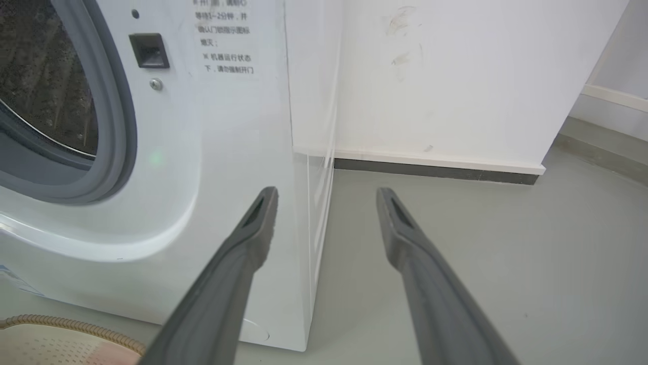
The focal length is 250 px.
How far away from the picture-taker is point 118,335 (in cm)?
31.0

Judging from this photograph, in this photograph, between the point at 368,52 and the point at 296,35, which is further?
the point at 368,52

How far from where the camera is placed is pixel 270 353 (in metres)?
0.430

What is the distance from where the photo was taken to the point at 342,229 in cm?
66.8

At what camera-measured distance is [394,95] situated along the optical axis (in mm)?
723

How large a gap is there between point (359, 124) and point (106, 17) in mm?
694

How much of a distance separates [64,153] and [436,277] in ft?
1.594

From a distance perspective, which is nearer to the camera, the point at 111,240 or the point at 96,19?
the point at 96,19

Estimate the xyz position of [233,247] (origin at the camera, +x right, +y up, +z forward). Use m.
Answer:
(-0.028, -0.021, 0.078)

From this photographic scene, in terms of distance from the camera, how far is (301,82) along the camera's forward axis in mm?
177

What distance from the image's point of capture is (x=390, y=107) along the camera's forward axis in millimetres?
746

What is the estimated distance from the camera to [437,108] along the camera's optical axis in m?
0.719

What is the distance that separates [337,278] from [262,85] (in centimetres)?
49.3

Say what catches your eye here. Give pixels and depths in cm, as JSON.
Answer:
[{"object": "dark skirting", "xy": [435, 169], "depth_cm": 82.8}, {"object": "white wall", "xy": [455, 76], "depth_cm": 66.5}, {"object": "printed sticker", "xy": [222, 45], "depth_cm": 13.7}]

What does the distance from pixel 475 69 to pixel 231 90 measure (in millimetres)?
719

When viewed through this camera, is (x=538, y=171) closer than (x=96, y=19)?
No

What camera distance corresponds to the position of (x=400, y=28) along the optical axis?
62.6 centimetres

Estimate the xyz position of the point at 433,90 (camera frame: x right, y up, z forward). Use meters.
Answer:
(0.316, 0.251, 0.696)
